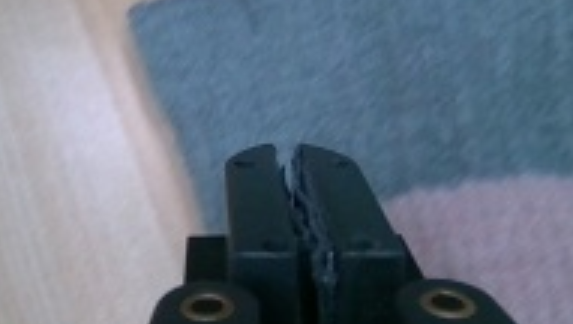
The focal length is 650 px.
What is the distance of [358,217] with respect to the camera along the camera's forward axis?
0.08 meters

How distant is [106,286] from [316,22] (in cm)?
7.9

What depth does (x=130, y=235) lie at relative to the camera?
0.497 feet

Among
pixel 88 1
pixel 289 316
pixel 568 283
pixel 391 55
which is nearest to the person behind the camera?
pixel 289 316

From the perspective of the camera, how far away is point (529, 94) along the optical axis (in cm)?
14.4

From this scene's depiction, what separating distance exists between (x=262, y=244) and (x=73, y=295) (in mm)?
89

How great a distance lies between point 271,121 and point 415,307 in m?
0.08

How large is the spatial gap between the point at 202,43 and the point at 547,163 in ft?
0.27

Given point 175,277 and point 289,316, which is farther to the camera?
point 175,277

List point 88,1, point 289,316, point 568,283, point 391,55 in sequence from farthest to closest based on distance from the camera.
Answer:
point 88,1, point 391,55, point 568,283, point 289,316

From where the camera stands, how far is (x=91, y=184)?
6.14 inches

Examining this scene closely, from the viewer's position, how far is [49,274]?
15.2 centimetres

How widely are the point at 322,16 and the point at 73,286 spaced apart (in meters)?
0.09

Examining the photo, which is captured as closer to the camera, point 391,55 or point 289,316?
point 289,316

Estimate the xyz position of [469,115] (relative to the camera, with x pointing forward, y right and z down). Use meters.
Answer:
(0.133, 0.036, -0.009)

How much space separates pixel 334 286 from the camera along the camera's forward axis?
7.5cm

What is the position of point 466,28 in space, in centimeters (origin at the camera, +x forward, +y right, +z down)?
(14.8, 3.9, -3.0)

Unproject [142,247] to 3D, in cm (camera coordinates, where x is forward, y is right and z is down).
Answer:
(15.0, -3.4, 2.0)

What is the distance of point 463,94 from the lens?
13.4 cm

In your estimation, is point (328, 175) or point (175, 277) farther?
point (175, 277)

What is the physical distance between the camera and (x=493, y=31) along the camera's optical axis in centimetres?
14.8

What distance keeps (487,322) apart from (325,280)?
1.8 centimetres

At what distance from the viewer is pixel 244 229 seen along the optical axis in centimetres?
8.0
